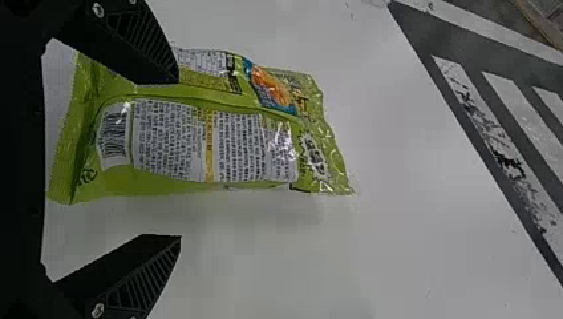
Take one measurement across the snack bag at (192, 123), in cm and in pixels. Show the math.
Physical size ~ 22.8 cm
Edge pixels: (64, 128), (323, 119)
Size in the image = sqrt((323 - 64)**2 + (128 - 119)**2) = 259 px
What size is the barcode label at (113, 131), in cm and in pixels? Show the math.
Physical size ~ 4.3 cm
Edge pixels: (113, 165), (114, 104)
Size in the image = sqrt((114 - 113)**2 + (165 - 104)**2) = 61 px
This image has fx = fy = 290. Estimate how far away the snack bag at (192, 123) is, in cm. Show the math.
Depth = focal length * physical size / size in the image = 290 * 22.8 / 259 = 25.5 cm
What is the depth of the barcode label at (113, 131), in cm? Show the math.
Depth = focal length * physical size / size in the image = 290 * 4.3 / 61 = 20.4 cm
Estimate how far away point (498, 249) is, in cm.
36.9
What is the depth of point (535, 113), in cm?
286.0
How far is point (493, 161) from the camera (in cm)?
202.2
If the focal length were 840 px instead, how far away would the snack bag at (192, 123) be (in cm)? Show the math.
Depth = focal length * physical size / size in the image = 840 * 22.8 / 259 = 73.9 cm
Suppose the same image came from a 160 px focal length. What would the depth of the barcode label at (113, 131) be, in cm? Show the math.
Depth = focal length * physical size / size in the image = 160 * 4.3 / 61 = 11.3 cm
